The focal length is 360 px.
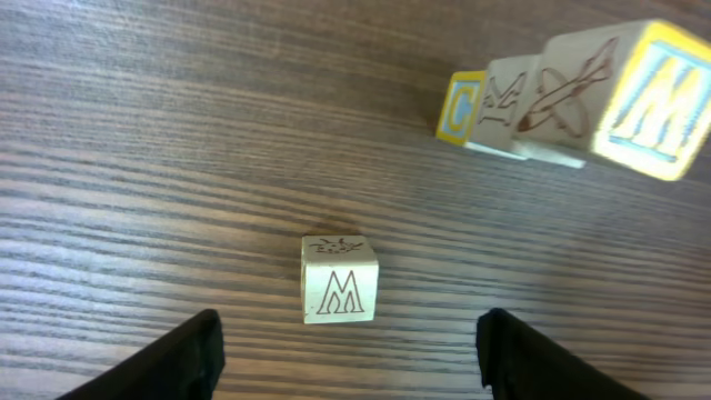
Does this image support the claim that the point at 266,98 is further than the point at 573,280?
No

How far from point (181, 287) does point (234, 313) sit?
0.092 ft

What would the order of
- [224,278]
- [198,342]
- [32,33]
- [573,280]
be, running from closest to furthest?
[198,342] < [32,33] < [224,278] < [573,280]

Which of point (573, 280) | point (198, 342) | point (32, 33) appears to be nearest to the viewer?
point (198, 342)

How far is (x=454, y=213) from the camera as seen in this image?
18.2 cm

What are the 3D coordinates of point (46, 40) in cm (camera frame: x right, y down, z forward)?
(-11.3, -5.8, 13.0)

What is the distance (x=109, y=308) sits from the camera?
0.536 feet

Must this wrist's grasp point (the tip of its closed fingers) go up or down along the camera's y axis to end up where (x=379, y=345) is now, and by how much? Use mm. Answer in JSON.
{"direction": "down", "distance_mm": 46}

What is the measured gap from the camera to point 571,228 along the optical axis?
19.9cm

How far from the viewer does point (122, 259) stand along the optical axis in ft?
0.518

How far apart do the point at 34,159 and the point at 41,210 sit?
2.1cm

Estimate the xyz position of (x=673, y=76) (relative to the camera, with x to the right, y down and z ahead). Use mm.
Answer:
(68, -27, 77)

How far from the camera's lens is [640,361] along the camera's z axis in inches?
9.62

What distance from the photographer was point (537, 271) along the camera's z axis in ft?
0.668

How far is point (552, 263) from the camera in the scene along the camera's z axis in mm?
204

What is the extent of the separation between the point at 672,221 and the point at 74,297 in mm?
319

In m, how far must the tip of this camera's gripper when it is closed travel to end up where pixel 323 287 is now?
0.053

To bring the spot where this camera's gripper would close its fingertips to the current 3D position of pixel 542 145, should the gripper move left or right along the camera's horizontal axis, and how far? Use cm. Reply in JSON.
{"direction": "right", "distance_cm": 5.1}

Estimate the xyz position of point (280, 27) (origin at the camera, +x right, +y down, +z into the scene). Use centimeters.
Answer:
(-3.0, -6.9, 14.3)

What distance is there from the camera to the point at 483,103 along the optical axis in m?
0.130

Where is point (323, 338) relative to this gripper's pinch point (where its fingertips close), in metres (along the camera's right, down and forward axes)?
(-0.016, 0.039, 0.095)

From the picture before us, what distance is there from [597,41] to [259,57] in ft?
0.377

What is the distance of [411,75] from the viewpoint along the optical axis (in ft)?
0.518

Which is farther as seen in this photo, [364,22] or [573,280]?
[573,280]

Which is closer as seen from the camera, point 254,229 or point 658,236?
point 254,229

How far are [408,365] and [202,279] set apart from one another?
0.123 meters

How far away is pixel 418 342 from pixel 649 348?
170 millimetres
